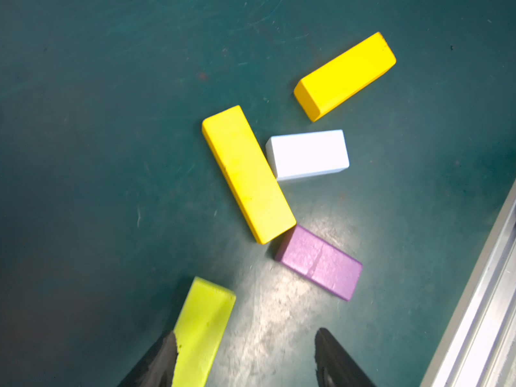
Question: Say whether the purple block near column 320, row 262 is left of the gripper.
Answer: no

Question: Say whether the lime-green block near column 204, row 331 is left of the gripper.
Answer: yes

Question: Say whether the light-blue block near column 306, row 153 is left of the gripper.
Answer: no

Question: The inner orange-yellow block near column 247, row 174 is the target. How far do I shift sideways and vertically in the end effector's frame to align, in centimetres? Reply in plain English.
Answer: Move the gripper 0.1 cm to the right and 3.8 cm up.

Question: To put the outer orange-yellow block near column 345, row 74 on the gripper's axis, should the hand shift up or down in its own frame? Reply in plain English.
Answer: In the gripper's own frame, pointing straight at the outer orange-yellow block near column 345, row 74 requires the gripper to move up.

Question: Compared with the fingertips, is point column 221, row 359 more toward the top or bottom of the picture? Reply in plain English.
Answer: Point column 221, row 359 is closer to the bottom edge than the fingertips.

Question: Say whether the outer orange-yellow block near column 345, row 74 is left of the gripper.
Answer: no

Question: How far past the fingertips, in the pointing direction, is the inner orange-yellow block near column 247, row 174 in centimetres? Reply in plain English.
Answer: Roughly 8.0 cm.

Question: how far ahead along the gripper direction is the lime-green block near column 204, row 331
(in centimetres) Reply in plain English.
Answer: Close to 2.3 cm.

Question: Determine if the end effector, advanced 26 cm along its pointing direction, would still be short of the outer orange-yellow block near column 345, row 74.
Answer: no

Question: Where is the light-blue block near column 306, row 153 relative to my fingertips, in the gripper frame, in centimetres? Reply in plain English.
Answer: The hand-frame displacement from the fingertips to the light-blue block near column 306, row 153 is 4.5 cm to the right, 4.8 cm up and 9.7 cm forward.

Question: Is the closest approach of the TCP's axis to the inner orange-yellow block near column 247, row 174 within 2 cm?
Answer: no

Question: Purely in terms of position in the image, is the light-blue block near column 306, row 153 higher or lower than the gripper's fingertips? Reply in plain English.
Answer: In the image, the light-blue block near column 306, row 153 appears higher than the gripper's fingertips.

